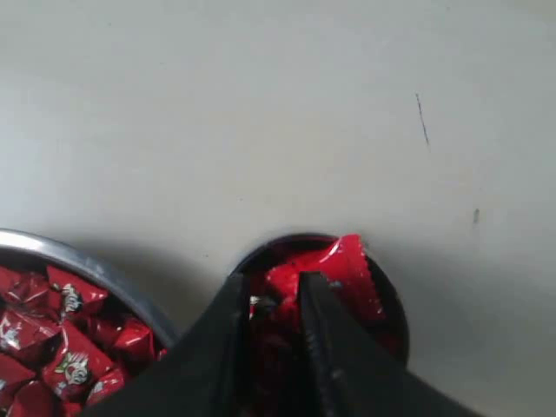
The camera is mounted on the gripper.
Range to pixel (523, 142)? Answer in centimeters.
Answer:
Approx. 22.7 cm
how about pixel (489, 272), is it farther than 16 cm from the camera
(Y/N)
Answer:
Y
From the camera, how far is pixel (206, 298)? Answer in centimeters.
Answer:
Approx. 21.8 cm
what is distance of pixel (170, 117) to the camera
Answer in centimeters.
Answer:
Approx. 22.9 cm
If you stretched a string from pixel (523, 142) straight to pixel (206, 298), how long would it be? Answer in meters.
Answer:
Approx. 0.184 m
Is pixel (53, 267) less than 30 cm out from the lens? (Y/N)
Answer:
Y
